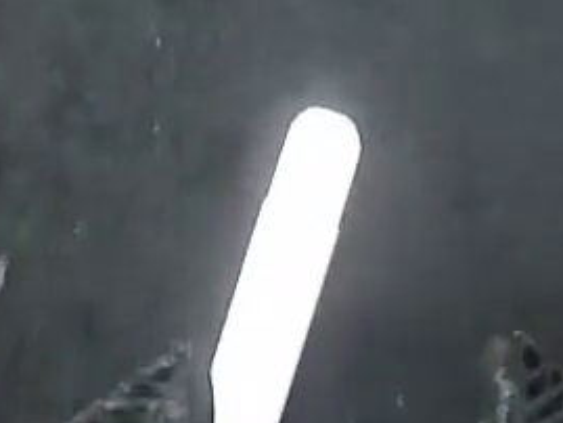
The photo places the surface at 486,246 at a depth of 0.15 metres.
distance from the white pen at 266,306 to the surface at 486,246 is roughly 0.04 metres
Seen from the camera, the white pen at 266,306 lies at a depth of 0.15 metres.
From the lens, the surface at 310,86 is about 0.15 metres away.
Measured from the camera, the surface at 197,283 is 0.15 metres away.
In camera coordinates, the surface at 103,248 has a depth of 0.15 metres.
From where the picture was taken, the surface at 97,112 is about 0.15 metres away.
